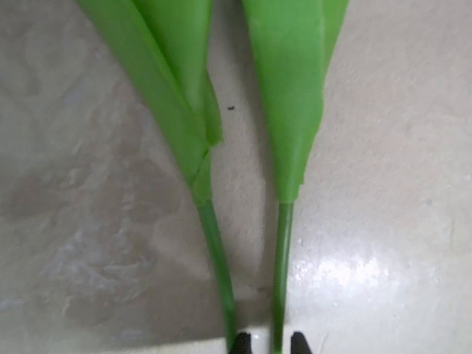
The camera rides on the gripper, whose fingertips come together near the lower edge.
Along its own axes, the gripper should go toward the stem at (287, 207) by 0 cm to the right and 4 cm up.
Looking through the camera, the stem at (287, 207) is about 9 cm away.
